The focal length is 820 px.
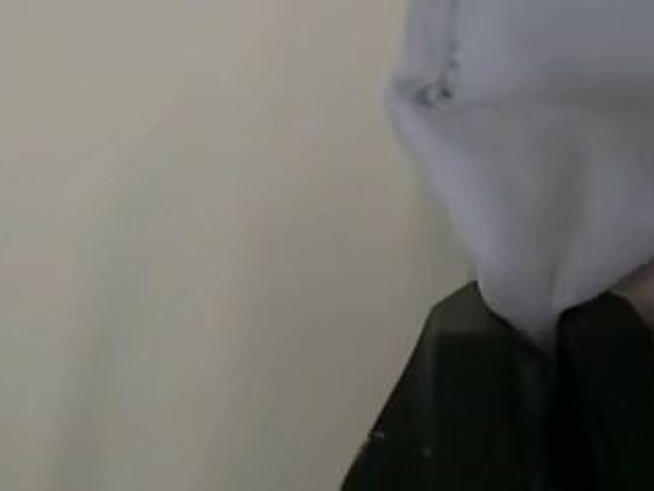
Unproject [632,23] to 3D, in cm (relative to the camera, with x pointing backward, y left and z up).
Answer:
(-7.4, -2.9, 2.1)

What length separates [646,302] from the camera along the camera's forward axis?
7.8 centimetres

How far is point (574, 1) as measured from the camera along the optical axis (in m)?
0.076

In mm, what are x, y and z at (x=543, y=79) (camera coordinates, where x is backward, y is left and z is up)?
(-79, -22, 17)

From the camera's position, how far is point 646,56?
75mm

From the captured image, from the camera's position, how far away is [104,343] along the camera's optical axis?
154 mm

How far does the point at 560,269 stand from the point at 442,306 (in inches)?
0.46

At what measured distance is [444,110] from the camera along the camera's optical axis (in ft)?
0.271

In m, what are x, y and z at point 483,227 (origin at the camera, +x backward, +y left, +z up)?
(-0.077, -0.015, 0.002)

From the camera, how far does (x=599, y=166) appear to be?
0.076m

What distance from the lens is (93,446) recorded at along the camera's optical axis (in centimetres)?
16.1

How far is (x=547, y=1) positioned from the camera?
3.01 inches

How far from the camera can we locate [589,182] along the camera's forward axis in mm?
76
